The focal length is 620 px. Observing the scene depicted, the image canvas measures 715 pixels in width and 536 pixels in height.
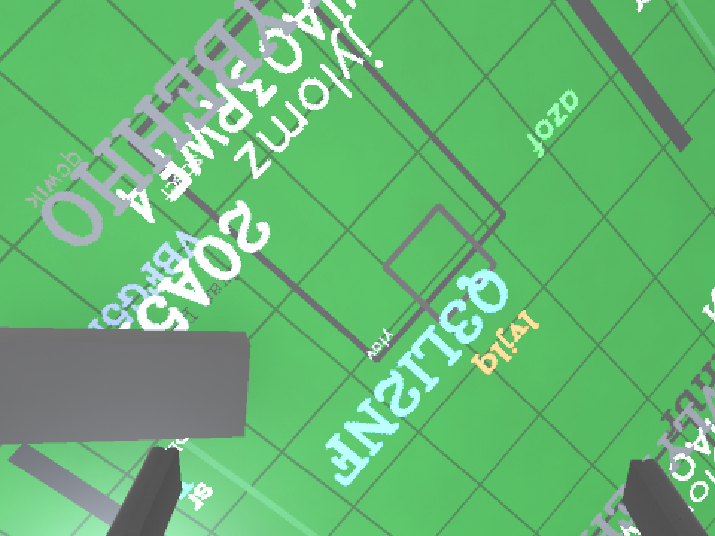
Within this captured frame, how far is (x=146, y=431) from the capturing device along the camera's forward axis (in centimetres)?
24.3

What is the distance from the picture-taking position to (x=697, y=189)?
0.327 m

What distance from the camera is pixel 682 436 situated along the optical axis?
0.351 m

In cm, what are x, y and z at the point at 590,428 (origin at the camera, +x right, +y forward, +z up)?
(12.5, 33.1, -8.6)

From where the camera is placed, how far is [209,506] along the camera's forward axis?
27.9 centimetres

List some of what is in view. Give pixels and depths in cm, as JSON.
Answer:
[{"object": "block", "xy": [110, 384], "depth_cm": 23.7}]

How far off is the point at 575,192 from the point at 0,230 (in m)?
0.257

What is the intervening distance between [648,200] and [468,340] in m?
0.120

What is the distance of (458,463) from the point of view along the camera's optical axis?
31.2 cm

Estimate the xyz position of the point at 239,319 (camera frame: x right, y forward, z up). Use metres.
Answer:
(-0.052, 0.269, -0.022)

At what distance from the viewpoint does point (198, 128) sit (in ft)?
0.828

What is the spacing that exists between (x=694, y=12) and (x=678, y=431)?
0.734ft

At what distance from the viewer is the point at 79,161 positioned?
0.793 feet

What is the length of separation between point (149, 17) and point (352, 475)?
220mm

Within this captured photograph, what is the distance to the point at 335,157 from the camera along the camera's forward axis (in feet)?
0.886
